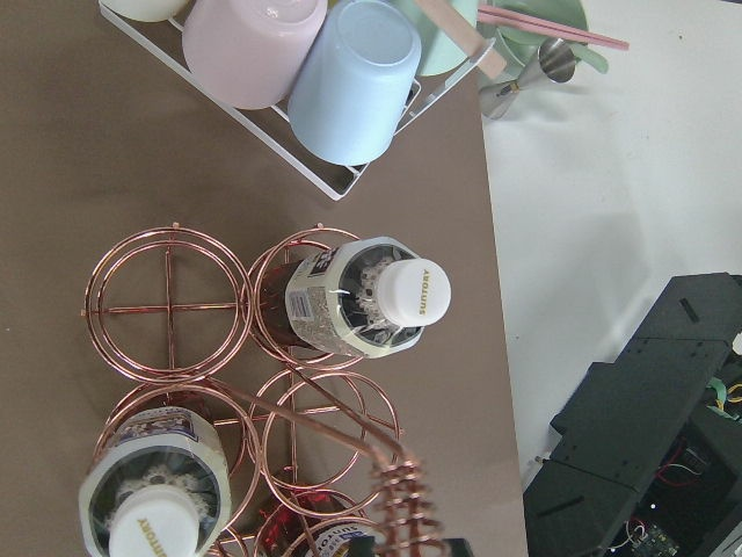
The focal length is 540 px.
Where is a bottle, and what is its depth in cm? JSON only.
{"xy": [362, 298], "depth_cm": 25.7}
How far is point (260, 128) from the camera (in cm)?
43.3
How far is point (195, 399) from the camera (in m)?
0.40
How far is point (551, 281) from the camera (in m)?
0.65
